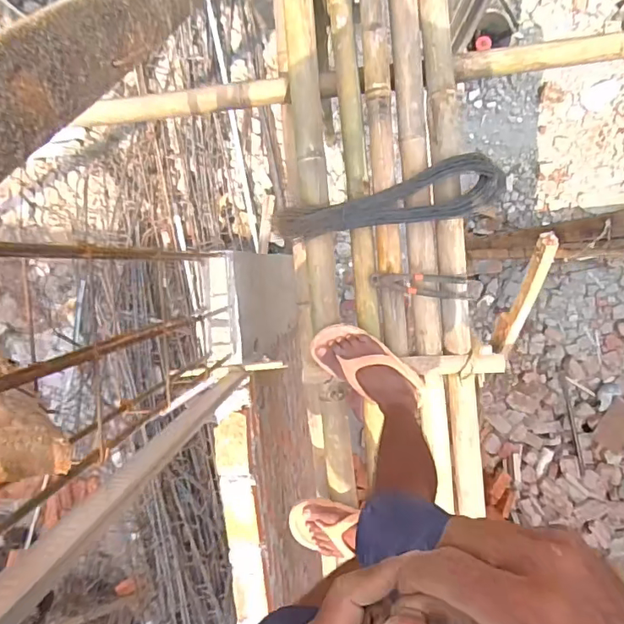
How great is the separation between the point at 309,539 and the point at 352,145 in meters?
0.820

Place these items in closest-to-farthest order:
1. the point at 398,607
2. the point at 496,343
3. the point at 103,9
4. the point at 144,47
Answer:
the point at 398,607 < the point at 103,9 < the point at 144,47 < the point at 496,343

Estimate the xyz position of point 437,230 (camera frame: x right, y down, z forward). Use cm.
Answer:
(25.4, -16.5, 100.9)

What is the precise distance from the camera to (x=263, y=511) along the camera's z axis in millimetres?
1249

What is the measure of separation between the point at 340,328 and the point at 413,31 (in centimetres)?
58.6

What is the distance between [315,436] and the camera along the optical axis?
1174 mm

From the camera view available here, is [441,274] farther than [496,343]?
No

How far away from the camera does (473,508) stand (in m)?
1.061

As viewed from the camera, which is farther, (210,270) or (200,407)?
(210,270)

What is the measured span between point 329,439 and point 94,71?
0.883m

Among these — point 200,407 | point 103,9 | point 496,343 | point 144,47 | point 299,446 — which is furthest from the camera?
point 496,343

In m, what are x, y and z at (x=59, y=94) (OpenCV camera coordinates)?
(-0.148, -0.127, 0.292)

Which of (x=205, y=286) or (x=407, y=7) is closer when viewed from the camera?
(x=407, y=7)

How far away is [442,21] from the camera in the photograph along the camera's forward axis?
946mm

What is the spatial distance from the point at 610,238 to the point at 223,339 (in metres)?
0.939

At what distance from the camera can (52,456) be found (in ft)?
1.232

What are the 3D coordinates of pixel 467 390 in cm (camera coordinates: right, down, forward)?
(32.4, 16.3, 104.3)

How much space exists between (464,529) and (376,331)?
783 millimetres

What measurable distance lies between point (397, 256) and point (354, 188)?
16.2 centimetres

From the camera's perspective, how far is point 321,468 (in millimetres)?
1138

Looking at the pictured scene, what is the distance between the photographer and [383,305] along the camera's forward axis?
1034mm

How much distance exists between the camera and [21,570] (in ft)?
1.227

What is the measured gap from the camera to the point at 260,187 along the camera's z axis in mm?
2848
